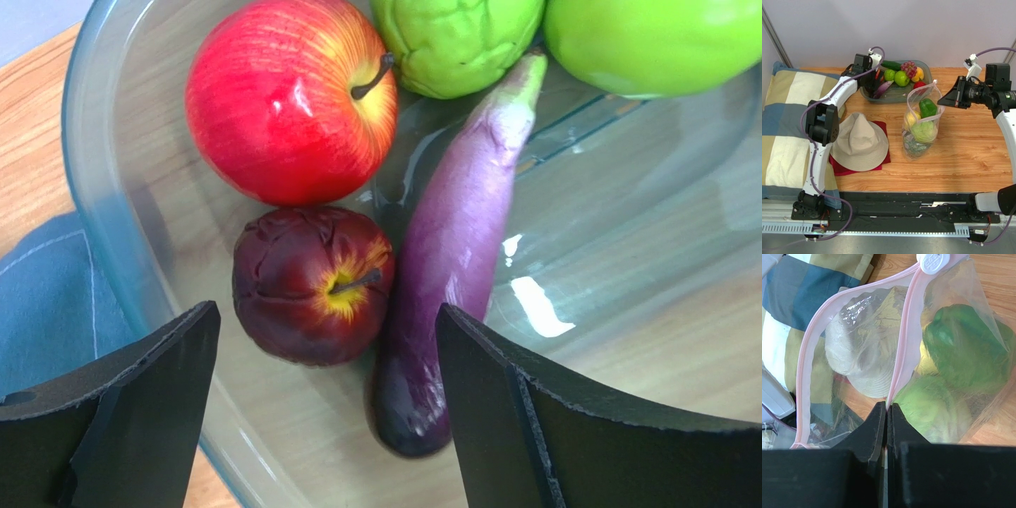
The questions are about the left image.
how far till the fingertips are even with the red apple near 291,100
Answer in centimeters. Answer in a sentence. Measured along the approach axis, the fingertips are short of the red apple near 291,100 by 5cm.
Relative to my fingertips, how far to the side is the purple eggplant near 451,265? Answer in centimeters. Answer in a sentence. The off-center distance of the purple eggplant near 451,265 from the gripper centerline is 5cm right.
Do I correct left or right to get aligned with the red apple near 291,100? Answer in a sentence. With respect to the fingers, the red apple near 291,100 is located on the left.
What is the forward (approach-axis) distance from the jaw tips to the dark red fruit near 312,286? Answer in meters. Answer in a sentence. The forward offset of the dark red fruit near 312,286 from the gripper's fingertips along the gripper's axis is 0.01m.
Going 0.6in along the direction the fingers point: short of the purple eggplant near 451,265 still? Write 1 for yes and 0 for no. 1
